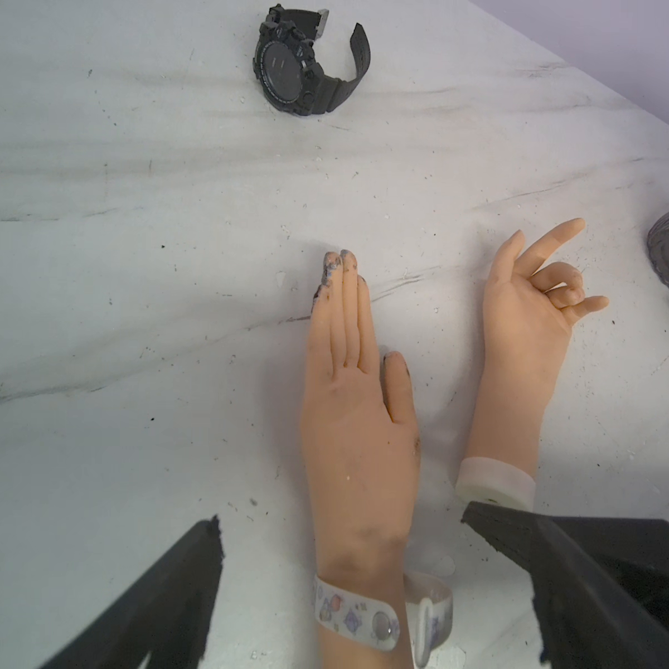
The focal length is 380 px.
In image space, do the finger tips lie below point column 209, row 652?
No.
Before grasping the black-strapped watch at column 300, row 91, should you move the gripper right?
No.
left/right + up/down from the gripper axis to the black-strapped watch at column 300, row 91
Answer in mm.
Move the gripper 59 mm left and 110 mm up.
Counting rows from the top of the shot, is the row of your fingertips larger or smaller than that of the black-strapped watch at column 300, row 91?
The row number is larger for the fingertips.
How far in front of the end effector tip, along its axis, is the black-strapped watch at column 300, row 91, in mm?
It's 265 mm.
